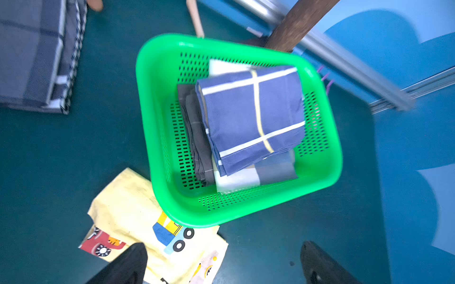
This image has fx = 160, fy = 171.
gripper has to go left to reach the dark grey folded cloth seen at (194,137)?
Yep.
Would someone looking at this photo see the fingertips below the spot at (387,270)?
Nope.
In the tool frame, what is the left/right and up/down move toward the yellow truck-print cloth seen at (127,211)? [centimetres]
The gripper should go 14.6 cm left and 10.0 cm down.
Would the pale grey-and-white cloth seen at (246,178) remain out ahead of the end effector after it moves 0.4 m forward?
Nope.
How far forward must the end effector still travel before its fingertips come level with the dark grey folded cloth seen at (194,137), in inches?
Still 7.4 in.
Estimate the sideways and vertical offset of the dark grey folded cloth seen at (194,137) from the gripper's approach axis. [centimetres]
The in-plane displacement from the gripper axis to the dark grey folded cloth seen at (194,137) amounts to 5.3 cm left and 2.4 cm down.
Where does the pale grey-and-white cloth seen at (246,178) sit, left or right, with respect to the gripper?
Right, as far as I can tell.
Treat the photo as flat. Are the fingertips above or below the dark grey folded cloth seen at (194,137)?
The fingertips appear below the dark grey folded cloth seen at (194,137) in the photo.
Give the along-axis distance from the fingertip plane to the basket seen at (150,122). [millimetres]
Still 120 mm.
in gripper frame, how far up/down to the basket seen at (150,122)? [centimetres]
The TCP, moving up or down in the gripper's frame to center on the basket seen at (150,122), needs to go 2.5 cm up.
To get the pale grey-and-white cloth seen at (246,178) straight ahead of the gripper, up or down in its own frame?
Move the gripper down.
